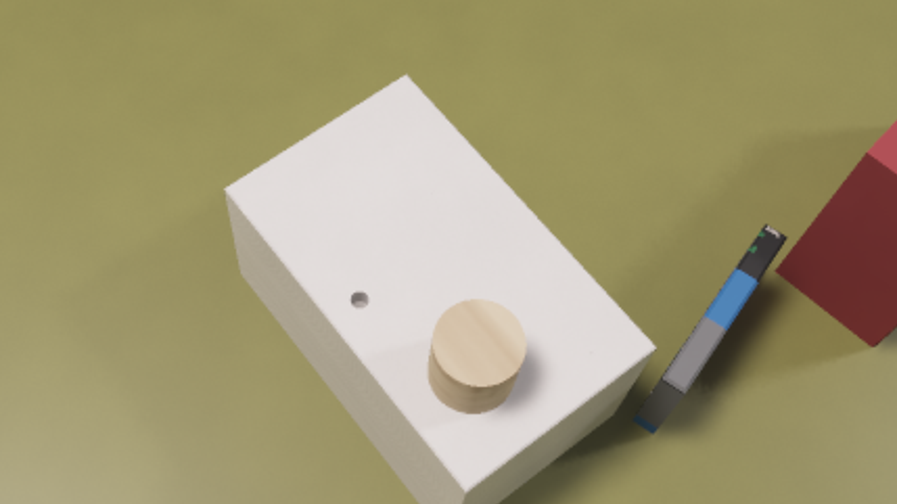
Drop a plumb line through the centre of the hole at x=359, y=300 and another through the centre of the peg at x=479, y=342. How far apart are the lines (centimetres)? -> About 3 cm.
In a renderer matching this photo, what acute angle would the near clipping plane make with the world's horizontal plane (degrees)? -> About 26 degrees.
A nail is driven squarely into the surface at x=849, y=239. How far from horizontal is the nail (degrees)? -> About 0 degrees.
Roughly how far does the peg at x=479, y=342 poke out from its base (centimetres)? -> About 2 cm.
